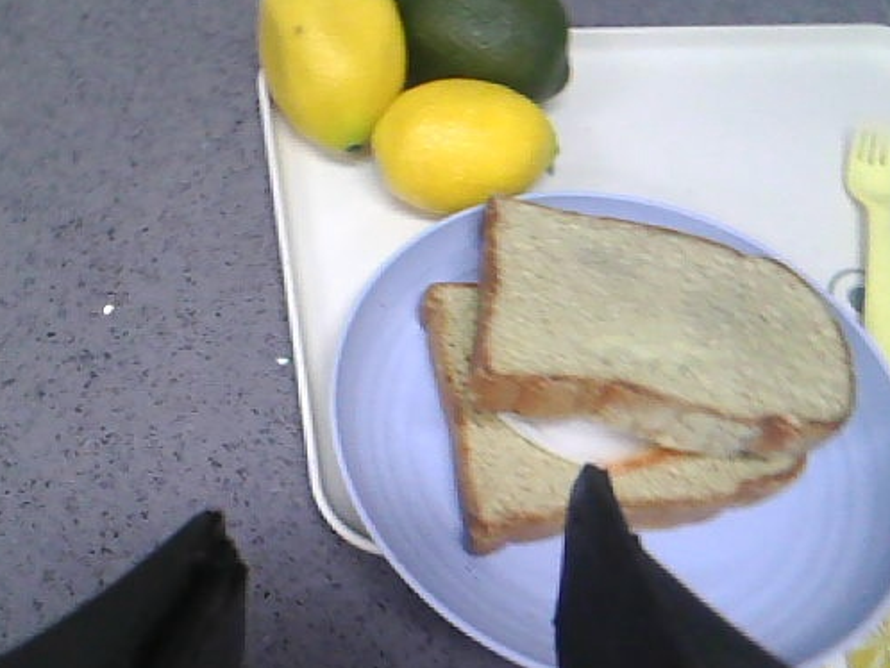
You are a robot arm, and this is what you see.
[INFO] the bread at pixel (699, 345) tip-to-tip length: 0.141 m.
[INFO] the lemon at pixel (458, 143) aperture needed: 0.075 m.
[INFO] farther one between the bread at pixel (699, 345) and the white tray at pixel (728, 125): The white tray.
